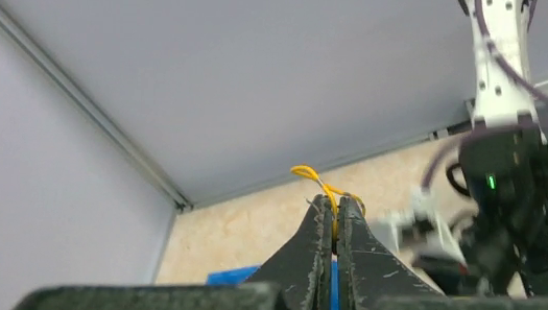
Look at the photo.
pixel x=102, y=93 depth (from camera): 97.9 cm
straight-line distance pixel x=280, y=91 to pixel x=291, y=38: 12.4 cm
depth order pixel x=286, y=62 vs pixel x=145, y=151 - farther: pixel x=145, y=151
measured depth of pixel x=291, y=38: 83.6 cm
